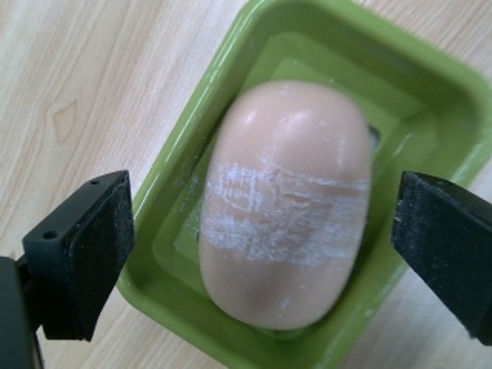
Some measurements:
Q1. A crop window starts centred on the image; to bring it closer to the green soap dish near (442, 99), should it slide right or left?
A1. right

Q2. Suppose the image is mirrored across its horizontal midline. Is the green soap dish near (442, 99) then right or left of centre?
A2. right

